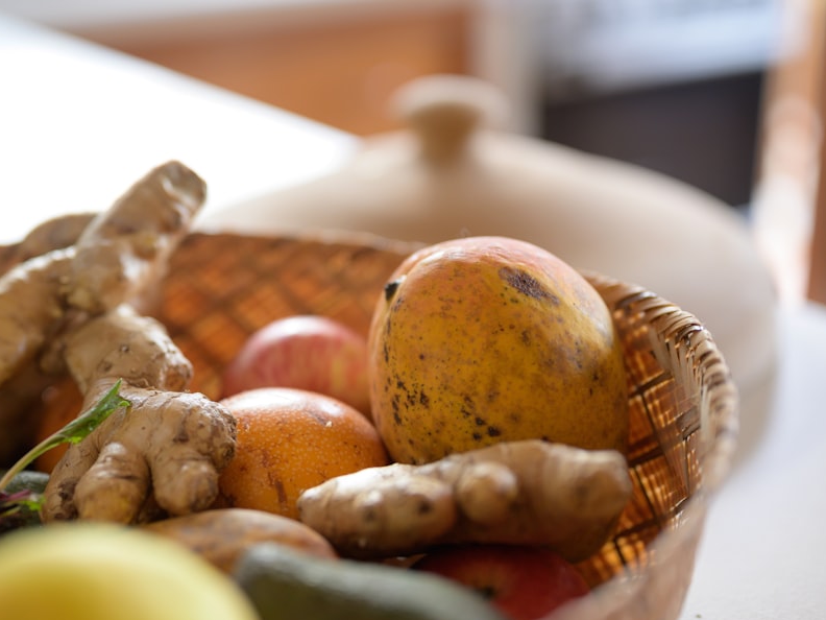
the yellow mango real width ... 8.2 cm
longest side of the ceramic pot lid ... 29.8 cm
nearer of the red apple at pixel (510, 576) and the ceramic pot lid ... the red apple
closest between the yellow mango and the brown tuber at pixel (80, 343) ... the yellow mango
